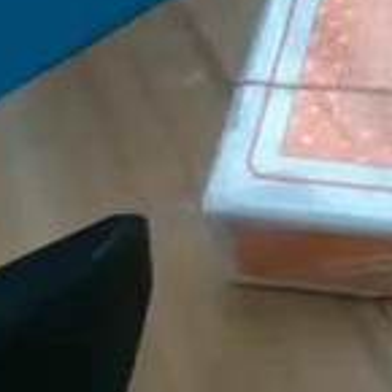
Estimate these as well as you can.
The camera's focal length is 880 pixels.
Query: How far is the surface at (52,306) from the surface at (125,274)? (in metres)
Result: 0.016 metres
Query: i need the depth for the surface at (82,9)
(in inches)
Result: 6.2 inches
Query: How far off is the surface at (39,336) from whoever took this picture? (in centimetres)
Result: 8.7 centimetres
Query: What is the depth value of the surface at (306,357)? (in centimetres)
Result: 12.0 centimetres
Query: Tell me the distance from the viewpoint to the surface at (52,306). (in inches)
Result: 3.5 inches
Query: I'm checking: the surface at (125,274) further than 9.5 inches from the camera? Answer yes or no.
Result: no
